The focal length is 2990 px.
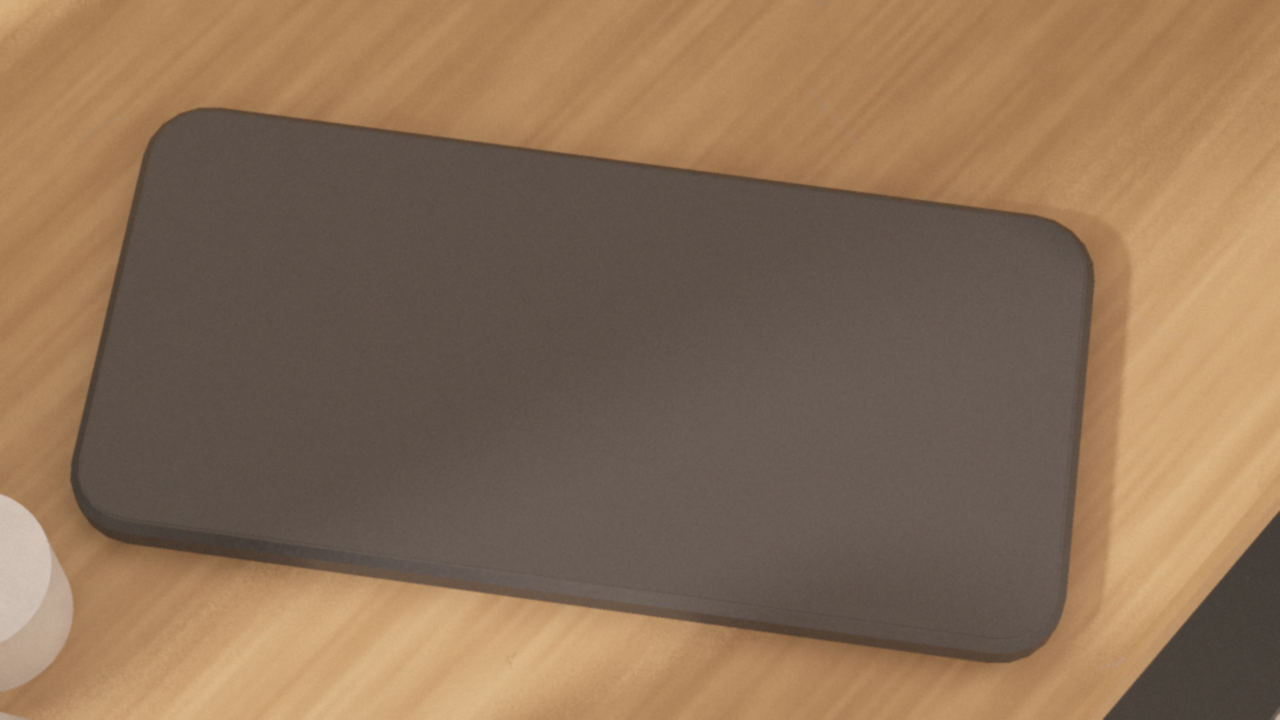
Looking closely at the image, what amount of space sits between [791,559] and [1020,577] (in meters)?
0.036

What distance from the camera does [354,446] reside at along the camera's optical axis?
0.482 meters

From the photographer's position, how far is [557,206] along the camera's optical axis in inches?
19.68

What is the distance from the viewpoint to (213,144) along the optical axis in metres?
0.504

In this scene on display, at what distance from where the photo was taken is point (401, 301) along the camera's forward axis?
1.616ft

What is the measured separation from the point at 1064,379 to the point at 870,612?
0.171ft

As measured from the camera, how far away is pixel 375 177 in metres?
0.502

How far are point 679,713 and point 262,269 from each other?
101mm

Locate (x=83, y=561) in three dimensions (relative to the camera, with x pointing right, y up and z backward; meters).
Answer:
(-0.090, -0.033, -0.483)

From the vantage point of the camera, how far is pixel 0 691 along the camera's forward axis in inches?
18.65

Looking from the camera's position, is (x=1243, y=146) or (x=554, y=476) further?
(x=1243, y=146)

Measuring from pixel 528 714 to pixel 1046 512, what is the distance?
0.089 m

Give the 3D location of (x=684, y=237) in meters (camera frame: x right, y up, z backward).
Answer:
(0.007, 0.020, -0.498)

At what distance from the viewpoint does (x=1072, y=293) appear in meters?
0.495

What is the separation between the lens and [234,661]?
476 mm

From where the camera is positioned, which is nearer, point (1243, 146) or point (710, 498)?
point (710, 498)

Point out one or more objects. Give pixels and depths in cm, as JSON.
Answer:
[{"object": "phone", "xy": [593, 384], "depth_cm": 48.7}]
